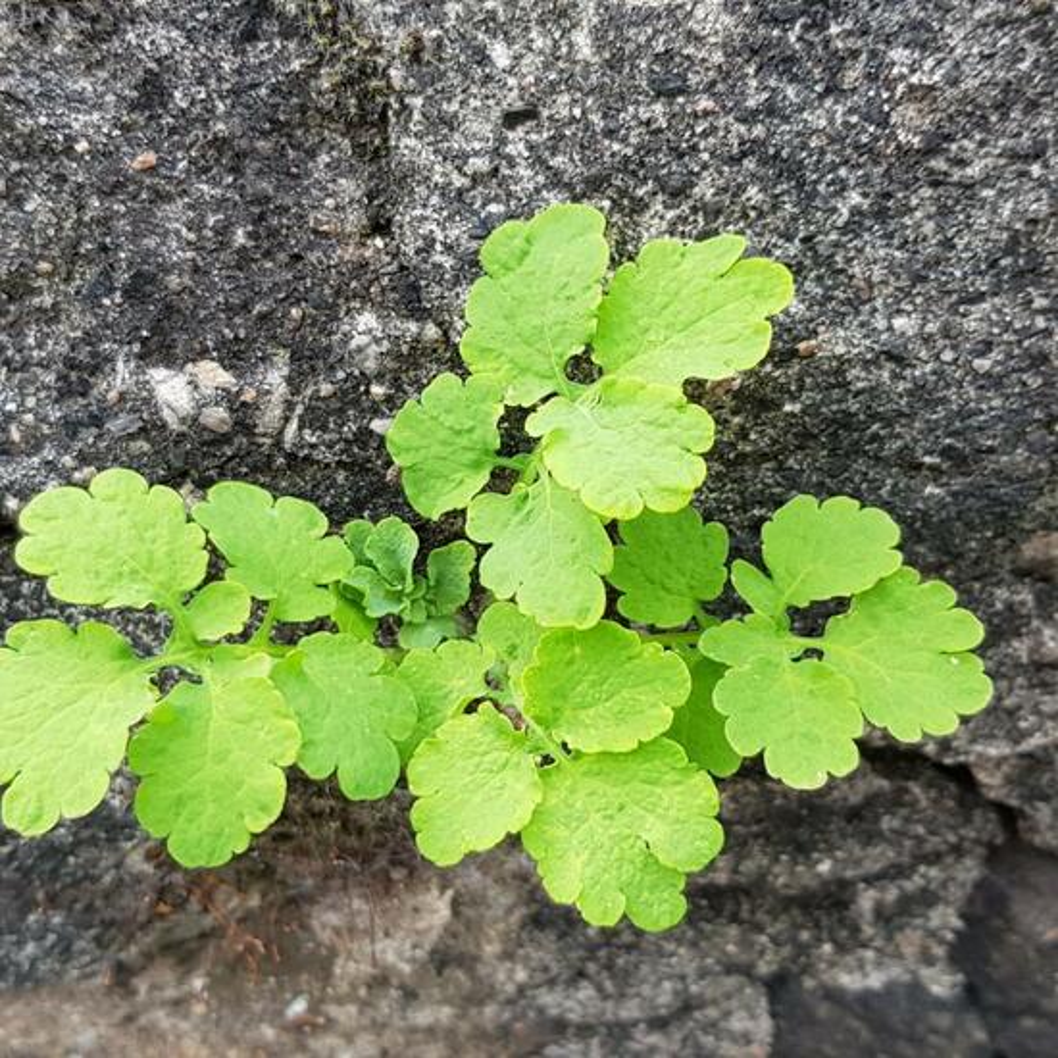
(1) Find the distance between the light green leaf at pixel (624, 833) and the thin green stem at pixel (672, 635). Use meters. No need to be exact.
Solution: 0.05 meters
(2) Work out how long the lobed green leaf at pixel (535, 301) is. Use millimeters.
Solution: Estimated 37 millimeters.
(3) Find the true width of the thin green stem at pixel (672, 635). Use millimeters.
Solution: About 2 millimeters, judging by the image.
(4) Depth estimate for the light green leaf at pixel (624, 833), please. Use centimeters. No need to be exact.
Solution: Roughly 30 centimeters.
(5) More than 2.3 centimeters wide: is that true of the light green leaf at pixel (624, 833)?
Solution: Yes.
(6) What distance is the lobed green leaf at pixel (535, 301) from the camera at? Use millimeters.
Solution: It's roughly 299 millimeters from the lens.
